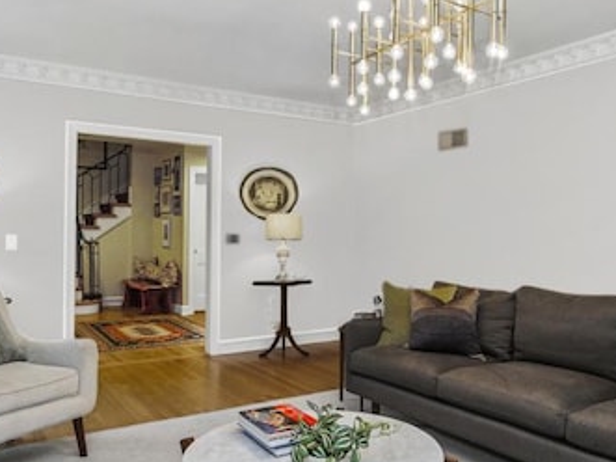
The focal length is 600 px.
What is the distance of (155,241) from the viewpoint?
1008 cm

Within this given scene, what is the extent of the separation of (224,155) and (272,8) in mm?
2404

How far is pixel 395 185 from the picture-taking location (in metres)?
6.13

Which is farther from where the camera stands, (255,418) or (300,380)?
(300,380)

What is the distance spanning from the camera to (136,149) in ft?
32.6

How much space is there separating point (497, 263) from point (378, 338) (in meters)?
1.51

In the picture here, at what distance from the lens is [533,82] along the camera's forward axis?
4646 millimetres

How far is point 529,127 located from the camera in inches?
184

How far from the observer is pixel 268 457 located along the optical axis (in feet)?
7.39

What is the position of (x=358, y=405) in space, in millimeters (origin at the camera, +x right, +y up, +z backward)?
(362, -1221, -4151)

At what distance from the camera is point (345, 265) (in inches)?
264

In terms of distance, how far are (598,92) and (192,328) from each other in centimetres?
540

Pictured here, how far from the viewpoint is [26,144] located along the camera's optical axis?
5170 millimetres

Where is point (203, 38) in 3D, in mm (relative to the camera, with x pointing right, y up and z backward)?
(-732, 1381, -4403)

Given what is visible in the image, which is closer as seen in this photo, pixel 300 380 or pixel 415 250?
pixel 300 380

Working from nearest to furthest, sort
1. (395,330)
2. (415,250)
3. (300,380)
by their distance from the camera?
(395,330)
(300,380)
(415,250)

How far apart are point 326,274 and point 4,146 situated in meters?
3.27

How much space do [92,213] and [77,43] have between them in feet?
19.8

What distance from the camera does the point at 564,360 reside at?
3.14m

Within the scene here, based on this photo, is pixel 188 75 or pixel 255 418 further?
pixel 188 75

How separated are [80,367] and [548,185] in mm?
3476

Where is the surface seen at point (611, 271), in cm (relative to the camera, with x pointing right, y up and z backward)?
(214, -28, -404)

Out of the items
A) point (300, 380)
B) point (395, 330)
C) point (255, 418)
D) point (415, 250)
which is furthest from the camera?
point (415, 250)
